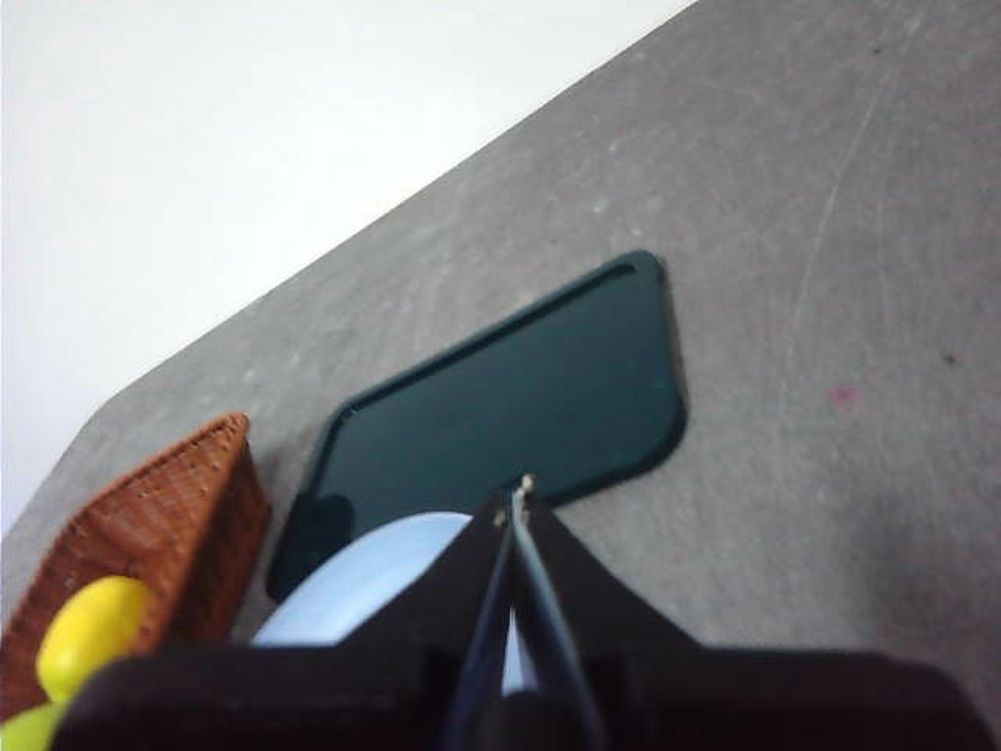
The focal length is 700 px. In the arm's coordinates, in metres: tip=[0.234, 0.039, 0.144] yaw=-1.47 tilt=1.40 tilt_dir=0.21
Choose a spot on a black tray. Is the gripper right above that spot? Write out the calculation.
Black tray: pixel (516, 391)
Going straight down, the gripper lands: below the image
Error right in the image ≈ -0.070 m
Error up in the image ≈ 0.238 m
Image right, in the arm's axes = (cos(yaw), sin(yaw)) = (cos(-1.47), sin(-1.47)) = (0.101, -0.995)
Image up, in the arm's axes = (-sin(yaw), cos(yaw)) = (0.995, 0.101)
Move = error right × image right + error up × image up = -0.070 × (0.101, -0.995) + 0.238 × (0.995, 0.101) = (0.230, 0.094) m
Target = tip + move = (0.234, 0.039) + (0.230, 0.094) = (0.464, 0.133) m
Length of the move = √(0.230² + 0.094²) = 0.248 m
Lined up (within 0.02 m)? 0.248 ≥ 0.02, so no
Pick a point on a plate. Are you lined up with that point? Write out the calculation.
Plate: pixel (366, 585)
Going straight down, the gripper lands: below the image
Error right in the image ≈ -0.158 m
Error up in the image ≈ 0.144 m
Image right, in the arm's axes = (cos(yaw), sin(yaw)) = (cos(-1.47), sin(-1.47)) = (0.101, -0.995)
Image up, in the arm's axes = (-sin(yaw), cos(yaw)) = (0.995, 0.101)
Move = error right × image right + error up × image up = -0.158 × (0.101, -0.995) + 0.144 × (0.995, 0.101) = (0.127, 0.172) m
Target = tip + move = (0.234, 0.039) + (0.127, 0.172) = (0.361, 0.211) m
Length of the move = √(0.127² + 0.172²) = 0.214 m
Lined up (within 0.02 m)? 0.214 ≥ 0.02, so no
